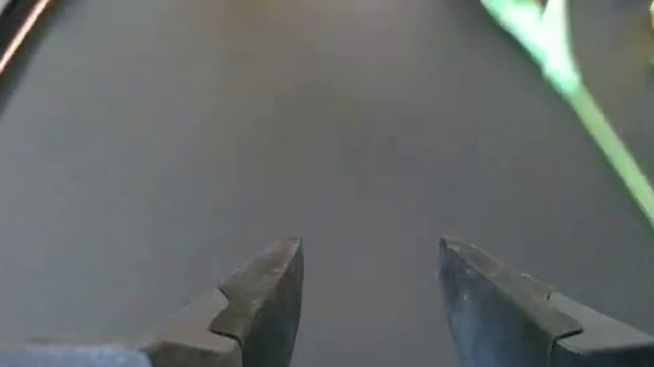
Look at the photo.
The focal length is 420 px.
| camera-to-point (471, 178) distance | 10.2 inches. |
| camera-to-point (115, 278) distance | 8.5 inches. |
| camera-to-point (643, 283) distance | 9.2 inches. |
